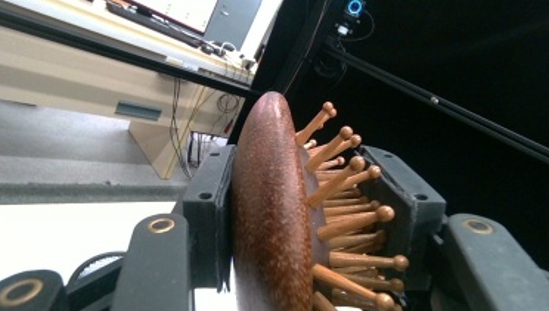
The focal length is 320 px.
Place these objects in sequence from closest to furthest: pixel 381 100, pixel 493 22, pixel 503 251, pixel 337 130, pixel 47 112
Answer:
pixel 503 251
pixel 493 22
pixel 381 100
pixel 337 130
pixel 47 112

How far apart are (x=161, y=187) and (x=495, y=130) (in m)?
1.50

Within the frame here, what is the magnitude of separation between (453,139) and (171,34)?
129.3cm

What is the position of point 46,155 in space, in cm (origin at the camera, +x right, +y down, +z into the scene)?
(-108.4, 0.0, 147.8)

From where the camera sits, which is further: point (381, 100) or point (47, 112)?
point (47, 112)

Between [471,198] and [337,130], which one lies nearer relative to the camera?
[471,198]

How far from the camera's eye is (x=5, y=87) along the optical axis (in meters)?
1.13

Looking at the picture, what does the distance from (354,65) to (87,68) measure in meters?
1.10

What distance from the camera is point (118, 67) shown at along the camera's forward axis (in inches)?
52.14

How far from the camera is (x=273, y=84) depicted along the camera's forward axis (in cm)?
152.3

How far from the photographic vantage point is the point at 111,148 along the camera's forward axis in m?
1.80

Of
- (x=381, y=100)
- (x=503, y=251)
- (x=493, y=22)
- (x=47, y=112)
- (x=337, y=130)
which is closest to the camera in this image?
(x=503, y=251)

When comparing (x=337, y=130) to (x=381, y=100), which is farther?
(x=337, y=130)

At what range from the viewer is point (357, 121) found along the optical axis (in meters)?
1.44

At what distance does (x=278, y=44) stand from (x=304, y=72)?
0.18 metres

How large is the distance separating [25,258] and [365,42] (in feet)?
4.66

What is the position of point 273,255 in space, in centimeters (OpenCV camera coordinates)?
(0.0, 2.1, 6.7)

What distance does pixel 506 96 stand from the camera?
3.455ft

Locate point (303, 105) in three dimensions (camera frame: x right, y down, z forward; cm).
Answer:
(14.0, -24.7, 158.2)

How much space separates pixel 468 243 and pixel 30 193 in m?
1.56

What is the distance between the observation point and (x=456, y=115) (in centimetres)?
110.3

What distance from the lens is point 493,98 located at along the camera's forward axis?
1.07 meters

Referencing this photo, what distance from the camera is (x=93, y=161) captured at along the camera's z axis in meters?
1.62
